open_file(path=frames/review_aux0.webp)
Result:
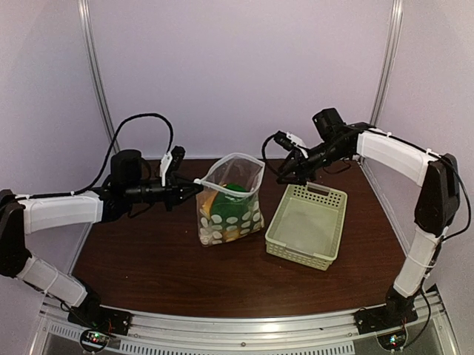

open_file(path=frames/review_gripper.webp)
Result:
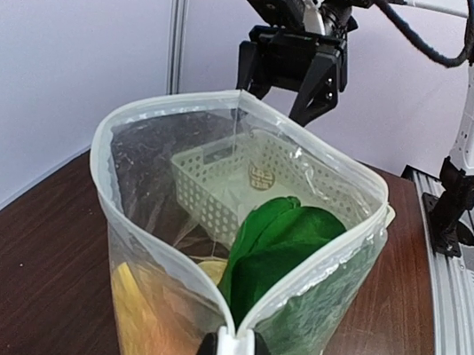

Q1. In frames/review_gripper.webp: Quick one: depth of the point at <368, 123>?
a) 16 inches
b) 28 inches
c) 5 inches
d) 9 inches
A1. b

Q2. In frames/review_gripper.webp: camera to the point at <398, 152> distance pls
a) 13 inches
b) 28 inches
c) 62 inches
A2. b

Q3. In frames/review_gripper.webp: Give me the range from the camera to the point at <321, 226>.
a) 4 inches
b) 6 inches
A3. b

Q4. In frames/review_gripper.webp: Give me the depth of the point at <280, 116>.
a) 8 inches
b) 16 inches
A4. a

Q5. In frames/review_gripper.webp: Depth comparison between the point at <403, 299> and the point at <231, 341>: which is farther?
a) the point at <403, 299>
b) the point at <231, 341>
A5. a

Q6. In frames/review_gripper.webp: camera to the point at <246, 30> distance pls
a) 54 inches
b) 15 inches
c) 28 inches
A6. c

